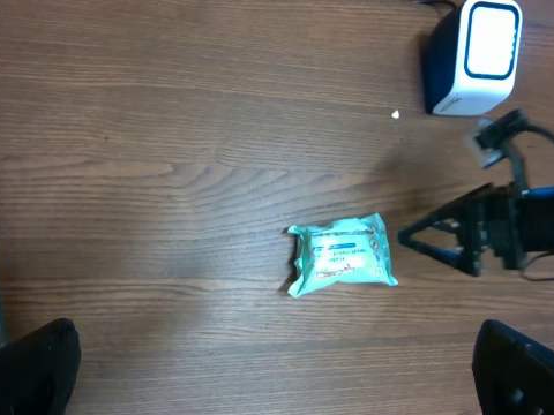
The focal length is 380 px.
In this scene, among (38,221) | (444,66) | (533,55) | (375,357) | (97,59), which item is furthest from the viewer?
(533,55)

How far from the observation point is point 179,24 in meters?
0.433

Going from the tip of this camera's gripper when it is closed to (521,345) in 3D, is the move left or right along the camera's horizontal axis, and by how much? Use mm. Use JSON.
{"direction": "right", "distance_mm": 52}

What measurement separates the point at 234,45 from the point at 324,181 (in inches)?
7.68

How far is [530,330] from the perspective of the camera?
1.613ft

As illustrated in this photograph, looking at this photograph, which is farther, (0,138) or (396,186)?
(396,186)

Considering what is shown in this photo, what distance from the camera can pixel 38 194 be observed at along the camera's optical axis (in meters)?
0.370

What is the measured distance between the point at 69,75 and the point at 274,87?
22.5cm

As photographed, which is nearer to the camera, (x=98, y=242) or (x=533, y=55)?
(x=98, y=242)

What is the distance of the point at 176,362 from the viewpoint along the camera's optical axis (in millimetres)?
379

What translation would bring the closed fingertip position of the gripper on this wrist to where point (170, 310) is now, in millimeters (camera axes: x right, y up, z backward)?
(-108, -73, -290)

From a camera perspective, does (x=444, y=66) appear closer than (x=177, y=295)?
No

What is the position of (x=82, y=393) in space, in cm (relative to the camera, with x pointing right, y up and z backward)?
(-18.7, -18.0, -35.4)

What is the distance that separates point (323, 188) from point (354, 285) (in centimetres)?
11.9

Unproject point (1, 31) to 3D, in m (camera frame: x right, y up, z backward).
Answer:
(-0.288, 0.184, -0.383)

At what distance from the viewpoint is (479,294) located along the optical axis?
48.0 centimetres

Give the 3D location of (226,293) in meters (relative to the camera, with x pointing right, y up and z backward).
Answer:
(-0.054, -0.092, -0.401)

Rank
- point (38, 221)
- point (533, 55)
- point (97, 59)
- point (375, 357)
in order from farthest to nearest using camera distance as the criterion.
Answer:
point (533, 55) > point (375, 357) > point (97, 59) > point (38, 221)

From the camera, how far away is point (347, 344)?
427 millimetres

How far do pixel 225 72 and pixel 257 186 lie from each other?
0.461ft

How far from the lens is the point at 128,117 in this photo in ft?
1.323

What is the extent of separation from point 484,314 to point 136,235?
1.420ft

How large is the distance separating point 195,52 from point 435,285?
0.403 meters

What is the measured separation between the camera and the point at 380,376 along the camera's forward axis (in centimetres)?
43.1

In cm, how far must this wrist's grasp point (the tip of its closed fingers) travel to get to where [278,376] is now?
34.1

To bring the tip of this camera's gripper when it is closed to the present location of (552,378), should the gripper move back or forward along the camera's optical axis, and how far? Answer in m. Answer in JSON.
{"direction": "back", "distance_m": 0.027}

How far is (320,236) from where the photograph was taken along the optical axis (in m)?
0.400
